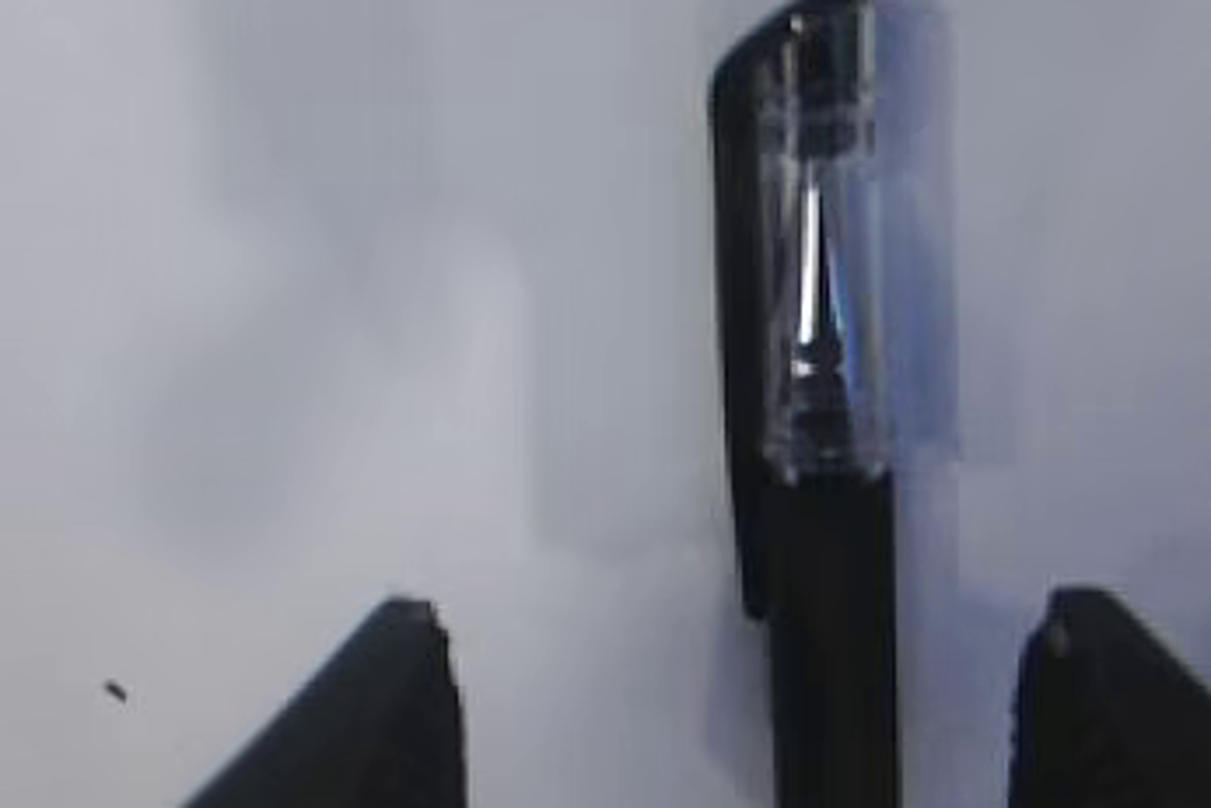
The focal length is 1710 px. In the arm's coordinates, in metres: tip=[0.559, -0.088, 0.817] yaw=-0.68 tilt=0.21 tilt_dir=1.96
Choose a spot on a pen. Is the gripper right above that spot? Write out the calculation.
Pen: pixel (817, 421)
Where the gripper would land: (752, 555)
Offset right in the image ≈ 0.005 m
Offset up in the image ≈ 0.012 m
Image right, in the arm's axes = (cos(yaw), sin(yaw)) = (cos(-0.68), sin(-0.68)) = (0.778, -0.629)
Image up, in the arm's axes = (-sin(yaw), cos(yaw)) = (0.629, 0.778)
Move = offset right · image right + offset up · image up = 0.005 · (0.778, -0.629) + 0.012 · (0.629, 0.778) = (0.011, 0.006) m
Target = tip + move = (0.559, -0.088) + (0.011, 0.006) = (0.570, -0.082) m
Length of the move = √(0.011² + 0.006²) = 0.013 m
Lined up (within 0.02 m)? 0.013 < 0.02, so yes
